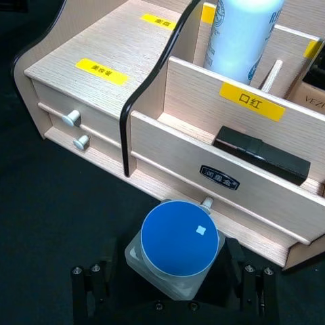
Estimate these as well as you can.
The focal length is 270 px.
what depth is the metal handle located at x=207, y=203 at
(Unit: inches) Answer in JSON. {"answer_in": 9.1}
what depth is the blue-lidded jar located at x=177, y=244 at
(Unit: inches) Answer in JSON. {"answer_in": 7.0}
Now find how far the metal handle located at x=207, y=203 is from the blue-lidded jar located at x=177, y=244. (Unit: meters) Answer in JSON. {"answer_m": 0.063}
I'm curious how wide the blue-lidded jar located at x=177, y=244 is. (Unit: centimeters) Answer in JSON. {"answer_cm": 5.3}
